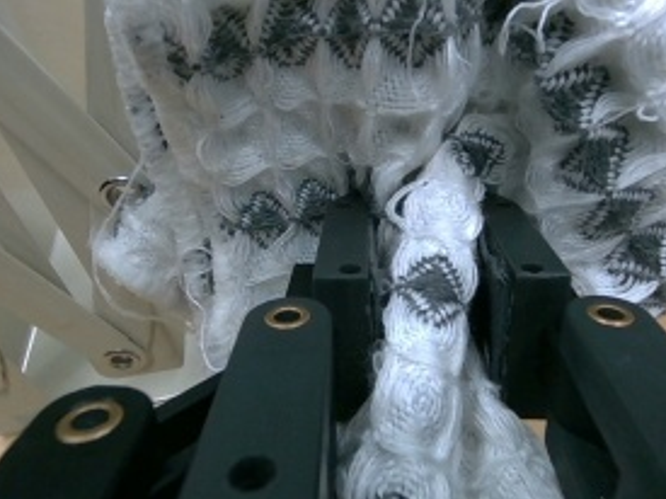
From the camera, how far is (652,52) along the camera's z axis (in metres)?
0.08

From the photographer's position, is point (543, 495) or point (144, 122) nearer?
point (543, 495)

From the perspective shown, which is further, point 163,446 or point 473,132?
point 473,132

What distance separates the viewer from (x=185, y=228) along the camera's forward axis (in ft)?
0.34

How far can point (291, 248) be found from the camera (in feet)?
0.32

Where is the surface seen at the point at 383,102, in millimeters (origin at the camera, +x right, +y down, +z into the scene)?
(8, -24, 85)

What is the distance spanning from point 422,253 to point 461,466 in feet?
0.10

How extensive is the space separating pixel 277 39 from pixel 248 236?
34 mm

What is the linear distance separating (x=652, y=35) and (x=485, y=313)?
51 mm

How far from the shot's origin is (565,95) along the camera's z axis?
0.272ft

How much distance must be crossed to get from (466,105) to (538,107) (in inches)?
0.48

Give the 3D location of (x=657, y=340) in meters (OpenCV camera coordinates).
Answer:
(0.042, 0.012, 0.064)

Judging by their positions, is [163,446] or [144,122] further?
[144,122]

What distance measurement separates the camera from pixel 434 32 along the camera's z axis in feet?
0.26

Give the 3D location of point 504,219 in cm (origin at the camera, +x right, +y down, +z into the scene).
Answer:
(3.0, -0.5, 8.9)

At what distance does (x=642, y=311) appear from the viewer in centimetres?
7.0

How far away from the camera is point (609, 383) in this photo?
0.191ft

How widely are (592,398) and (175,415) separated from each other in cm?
5.3

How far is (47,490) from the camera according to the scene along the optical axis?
0.175 ft

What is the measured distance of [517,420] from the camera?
77mm

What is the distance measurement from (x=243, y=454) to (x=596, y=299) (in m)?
0.05
